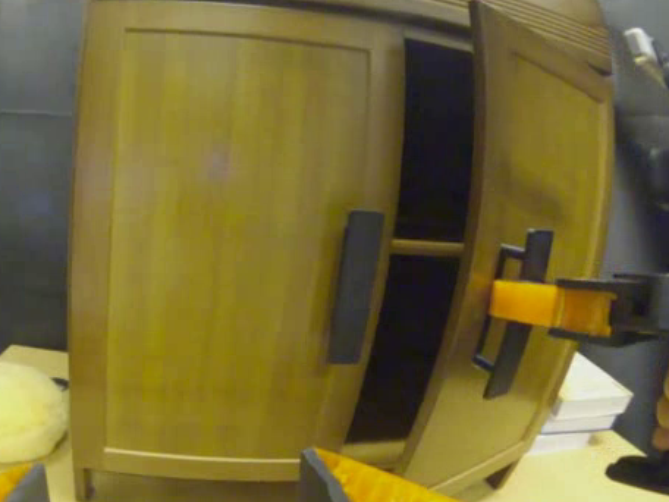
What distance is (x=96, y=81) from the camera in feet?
0.84

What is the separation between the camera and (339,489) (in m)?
0.12

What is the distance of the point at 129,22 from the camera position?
0.839ft

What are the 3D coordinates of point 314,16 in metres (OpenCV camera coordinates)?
(-0.001, -0.184, 0.295)

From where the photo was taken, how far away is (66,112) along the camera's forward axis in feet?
2.66

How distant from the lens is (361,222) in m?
0.33

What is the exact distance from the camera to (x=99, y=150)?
0.878 ft

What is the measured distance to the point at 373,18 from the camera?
30.9 cm

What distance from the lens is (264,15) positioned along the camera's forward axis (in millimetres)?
284
